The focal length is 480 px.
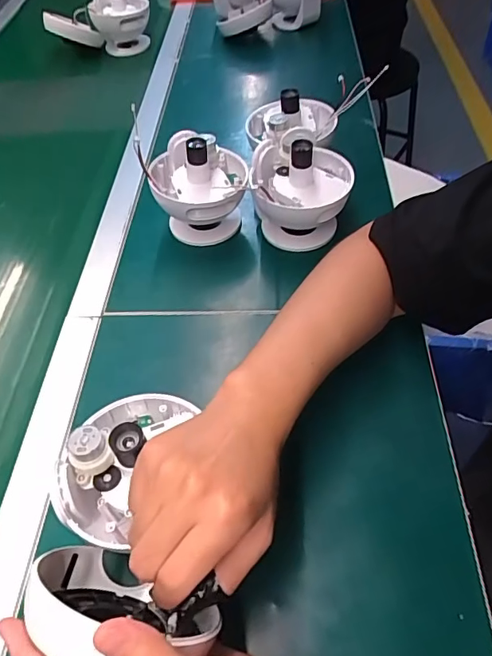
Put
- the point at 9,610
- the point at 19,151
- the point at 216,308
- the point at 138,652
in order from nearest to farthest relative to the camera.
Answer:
the point at 138,652, the point at 9,610, the point at 216,308, the point at 19,151

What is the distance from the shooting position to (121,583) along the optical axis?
347mm

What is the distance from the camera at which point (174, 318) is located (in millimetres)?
529

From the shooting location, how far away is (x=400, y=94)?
1431 mm

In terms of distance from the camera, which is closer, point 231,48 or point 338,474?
point 338,474

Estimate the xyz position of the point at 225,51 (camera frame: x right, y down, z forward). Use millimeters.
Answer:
(-41, -552, 955)

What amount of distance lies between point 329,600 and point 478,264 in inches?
10.89

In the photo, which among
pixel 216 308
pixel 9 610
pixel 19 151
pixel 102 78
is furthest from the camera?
pixel 102 78

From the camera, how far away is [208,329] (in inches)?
20.31

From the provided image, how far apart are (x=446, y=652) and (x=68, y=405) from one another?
0.371 m

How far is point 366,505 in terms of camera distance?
401mm

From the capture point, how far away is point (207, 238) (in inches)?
23.58

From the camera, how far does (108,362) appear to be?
0.503 metres

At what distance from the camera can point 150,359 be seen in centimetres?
50.2

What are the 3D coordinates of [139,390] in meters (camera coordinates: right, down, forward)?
(-0.106, 0.063, 0.480)

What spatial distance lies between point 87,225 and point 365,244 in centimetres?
41.9

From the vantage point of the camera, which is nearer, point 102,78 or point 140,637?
point 140,637

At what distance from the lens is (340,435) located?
1.400ft

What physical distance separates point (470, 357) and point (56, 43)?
3.019 feet

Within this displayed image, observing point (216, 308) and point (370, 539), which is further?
point (216, 308)

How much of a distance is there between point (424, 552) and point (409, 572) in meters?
0.021

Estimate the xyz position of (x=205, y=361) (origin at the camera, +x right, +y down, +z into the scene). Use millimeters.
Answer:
(-42, 35, 493)

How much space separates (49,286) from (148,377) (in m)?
0.204
